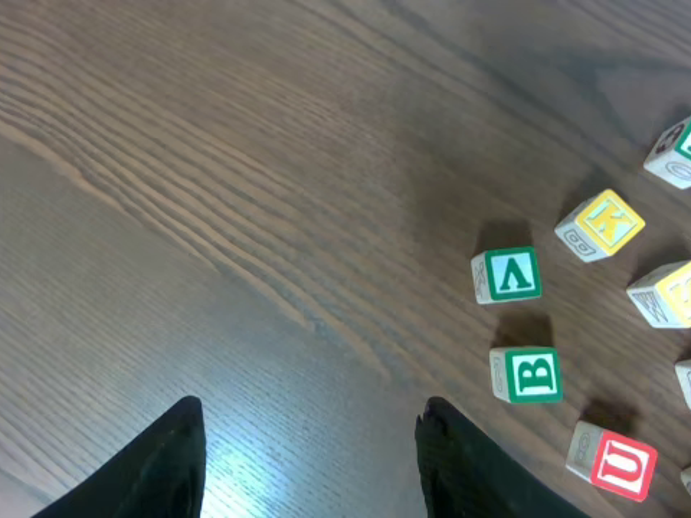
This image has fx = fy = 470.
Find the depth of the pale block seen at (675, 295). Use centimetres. roughly 26.6 centimetres
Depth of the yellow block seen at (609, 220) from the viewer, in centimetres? roughly 27.5 centimetres
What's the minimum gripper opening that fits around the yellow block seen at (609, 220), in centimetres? roughly 3.0 centimetres
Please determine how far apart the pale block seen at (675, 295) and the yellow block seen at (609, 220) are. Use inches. roughly 2.2 inches
